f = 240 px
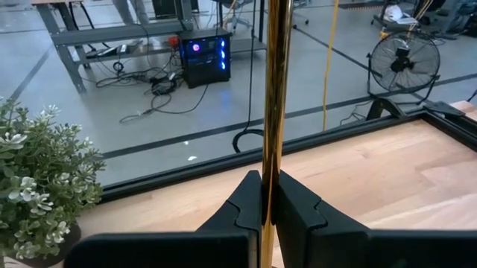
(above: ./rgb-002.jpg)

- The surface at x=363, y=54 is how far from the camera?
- Roughly 9.8 ft.
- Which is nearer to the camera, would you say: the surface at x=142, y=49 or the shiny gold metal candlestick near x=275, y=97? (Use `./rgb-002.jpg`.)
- The shiny gold metal candlestick near x=275, y=97.
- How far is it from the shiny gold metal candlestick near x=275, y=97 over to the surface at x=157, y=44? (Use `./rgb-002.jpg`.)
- Roughly 8.6 ft.
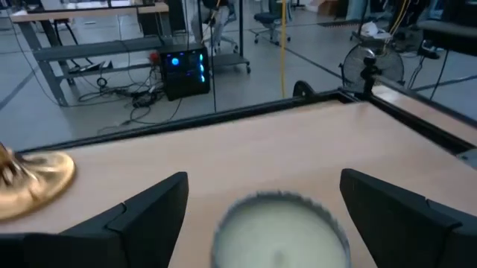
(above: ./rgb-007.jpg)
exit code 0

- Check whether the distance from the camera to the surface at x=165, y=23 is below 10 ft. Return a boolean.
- True
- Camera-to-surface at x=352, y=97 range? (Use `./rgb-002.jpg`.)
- Roughly 7.3 ft.
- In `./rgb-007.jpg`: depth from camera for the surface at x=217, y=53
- Roughly 11.1 ft.
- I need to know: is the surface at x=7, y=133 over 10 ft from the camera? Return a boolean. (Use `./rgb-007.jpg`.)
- False
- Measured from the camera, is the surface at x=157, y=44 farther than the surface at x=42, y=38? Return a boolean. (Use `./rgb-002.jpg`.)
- False
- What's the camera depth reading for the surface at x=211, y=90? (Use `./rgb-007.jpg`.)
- Roughly 8.7 ft.
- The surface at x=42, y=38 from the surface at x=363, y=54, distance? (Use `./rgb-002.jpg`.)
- Roughly 13.7 ft.
